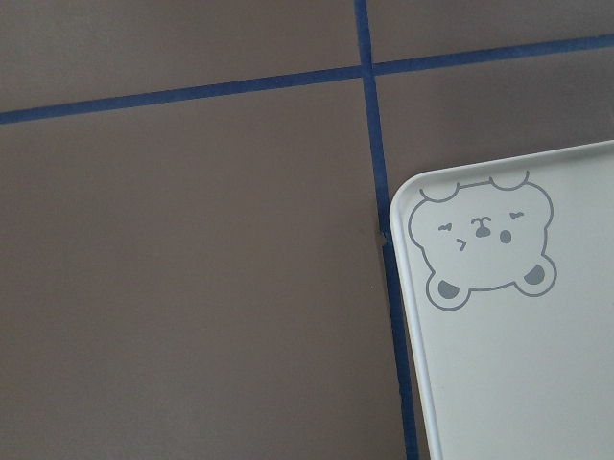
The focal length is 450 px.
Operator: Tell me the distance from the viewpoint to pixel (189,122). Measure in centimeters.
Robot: Measured from the camera, pixel (189,122) is 36.3 cm away.
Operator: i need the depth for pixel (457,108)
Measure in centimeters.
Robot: The scene depth at pixel (457,108) is 35.4 cm.
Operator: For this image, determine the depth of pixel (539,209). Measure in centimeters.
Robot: From the lens, pixel (539,209) is about 34.8 cm away.
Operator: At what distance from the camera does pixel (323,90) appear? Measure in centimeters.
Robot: The range from the camera to pixel (323,90) is 35.8 cm.
